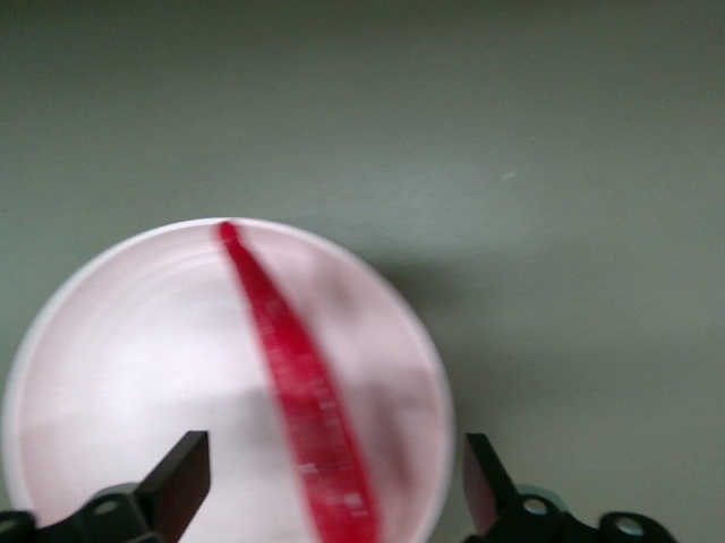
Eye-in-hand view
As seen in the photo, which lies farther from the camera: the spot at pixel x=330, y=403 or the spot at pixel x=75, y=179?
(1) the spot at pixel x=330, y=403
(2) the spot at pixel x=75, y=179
2
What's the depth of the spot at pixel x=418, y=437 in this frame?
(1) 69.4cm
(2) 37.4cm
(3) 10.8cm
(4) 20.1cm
4
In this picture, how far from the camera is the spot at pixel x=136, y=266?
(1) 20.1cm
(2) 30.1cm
1
